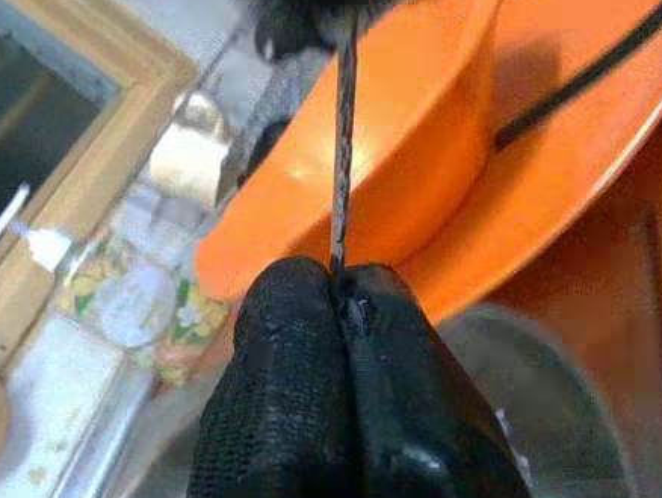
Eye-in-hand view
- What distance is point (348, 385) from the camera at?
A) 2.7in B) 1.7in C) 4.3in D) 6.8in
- A
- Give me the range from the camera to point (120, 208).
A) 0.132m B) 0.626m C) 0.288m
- B
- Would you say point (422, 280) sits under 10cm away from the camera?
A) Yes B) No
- B
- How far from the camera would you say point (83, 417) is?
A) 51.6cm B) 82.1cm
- A
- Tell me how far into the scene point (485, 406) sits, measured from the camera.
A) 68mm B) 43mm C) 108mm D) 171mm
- A
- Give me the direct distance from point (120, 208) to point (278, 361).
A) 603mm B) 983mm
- A
